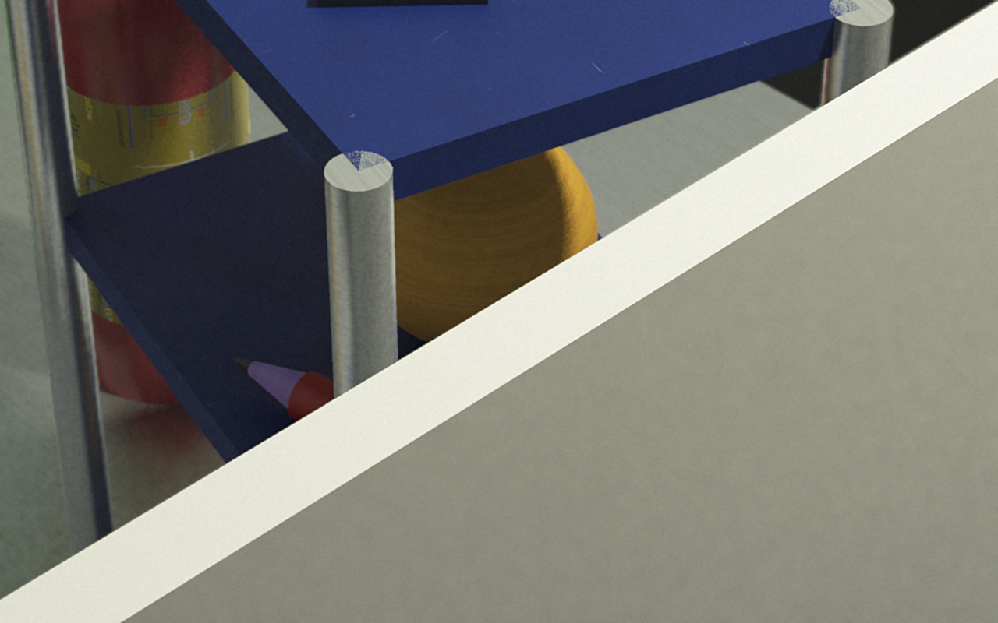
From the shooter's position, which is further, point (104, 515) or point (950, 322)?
point (104, 515)

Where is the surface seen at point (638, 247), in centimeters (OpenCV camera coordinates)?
(3.0, -1.4, 63.5)

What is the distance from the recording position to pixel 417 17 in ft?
2.704

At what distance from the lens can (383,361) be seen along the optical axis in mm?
799

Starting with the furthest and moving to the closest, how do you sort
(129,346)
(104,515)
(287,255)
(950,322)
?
(129,346) → (104,515) → (287,255) → (950,322)

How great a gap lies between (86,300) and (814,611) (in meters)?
0.396

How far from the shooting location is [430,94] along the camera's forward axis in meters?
0.795

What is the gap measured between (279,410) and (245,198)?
4.53 inches

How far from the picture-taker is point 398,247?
93.5 centimetres

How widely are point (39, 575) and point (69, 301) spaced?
0.483ft

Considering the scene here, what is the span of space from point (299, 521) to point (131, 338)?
0.652 m

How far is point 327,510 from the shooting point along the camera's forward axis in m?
0.576

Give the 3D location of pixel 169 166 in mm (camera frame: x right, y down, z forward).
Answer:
(-128, -56, 1158)

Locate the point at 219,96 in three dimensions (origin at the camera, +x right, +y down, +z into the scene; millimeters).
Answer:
(-108, -83, 1153)

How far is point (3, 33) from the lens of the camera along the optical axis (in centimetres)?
144.9

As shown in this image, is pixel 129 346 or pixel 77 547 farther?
pixel 129 346

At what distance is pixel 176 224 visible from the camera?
102.9 cm

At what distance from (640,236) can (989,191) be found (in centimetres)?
11.1

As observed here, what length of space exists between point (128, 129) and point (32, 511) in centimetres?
15.9

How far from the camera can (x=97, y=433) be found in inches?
43.20

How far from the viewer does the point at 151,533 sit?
565 millimetres

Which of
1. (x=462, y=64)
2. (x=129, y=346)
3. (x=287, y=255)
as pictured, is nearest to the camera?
(x=462, y=64)

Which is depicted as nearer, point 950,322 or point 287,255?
point 950,322
